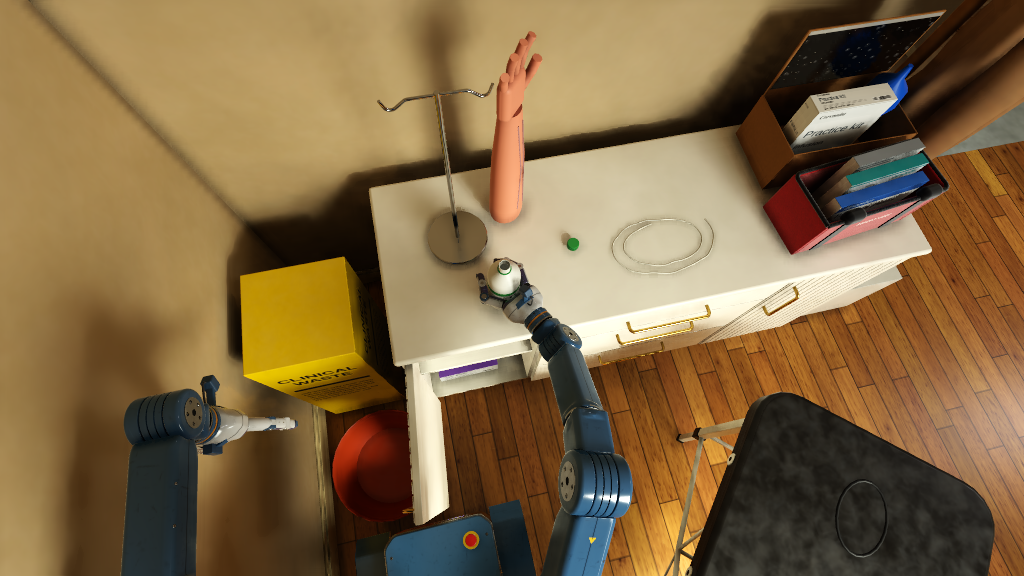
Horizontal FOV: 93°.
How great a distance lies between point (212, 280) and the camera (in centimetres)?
119.0

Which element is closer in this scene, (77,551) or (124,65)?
(77,551)

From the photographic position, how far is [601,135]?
4.764ft

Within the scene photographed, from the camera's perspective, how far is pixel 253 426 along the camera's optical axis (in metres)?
0.811

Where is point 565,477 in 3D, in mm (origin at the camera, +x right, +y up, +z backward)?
(85, -302, -780)

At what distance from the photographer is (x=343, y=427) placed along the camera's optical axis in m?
1.792

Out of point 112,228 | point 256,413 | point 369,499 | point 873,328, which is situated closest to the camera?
point 112,228

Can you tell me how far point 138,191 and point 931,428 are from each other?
8.549 ft

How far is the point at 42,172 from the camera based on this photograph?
0.737 metres

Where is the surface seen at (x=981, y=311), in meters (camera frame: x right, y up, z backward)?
(1.965, -0.098, -2.050)

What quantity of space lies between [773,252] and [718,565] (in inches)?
29.63

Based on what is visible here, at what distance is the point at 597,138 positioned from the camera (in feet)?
4.795

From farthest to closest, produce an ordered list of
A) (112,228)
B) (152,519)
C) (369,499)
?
(369,499), (112,228), (152,519)

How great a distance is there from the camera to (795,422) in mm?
1199

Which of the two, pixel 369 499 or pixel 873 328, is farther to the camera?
pixel 873 328

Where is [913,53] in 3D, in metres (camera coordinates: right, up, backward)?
(1.075, 0.628, -1.311)

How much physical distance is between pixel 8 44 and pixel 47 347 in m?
0.453

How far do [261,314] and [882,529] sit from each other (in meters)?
1.538

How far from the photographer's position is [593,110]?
4.391ft

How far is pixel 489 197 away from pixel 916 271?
6.625 feet

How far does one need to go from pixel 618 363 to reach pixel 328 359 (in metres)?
1.142

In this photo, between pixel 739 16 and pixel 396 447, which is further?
pixel 396 447

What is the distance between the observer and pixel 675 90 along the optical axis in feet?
4.390
